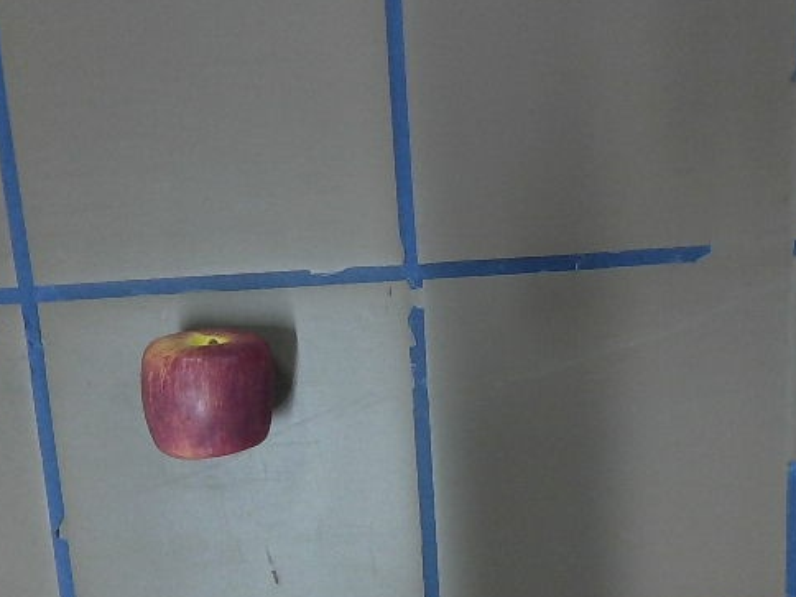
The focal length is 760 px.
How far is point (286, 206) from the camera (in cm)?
46.6
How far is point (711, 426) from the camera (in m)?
0.488
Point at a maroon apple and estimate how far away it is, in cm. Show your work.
Position in the image: (209, 380)
Edges: (142, 393), (273, 393)
Size in the image = 273 - 142 = 131 px
True size ~ 7.2 cm
Depth = focal length * true size / size in the image = 760 * 7.2 / 131 = 41.8 cm
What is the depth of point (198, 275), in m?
0.472
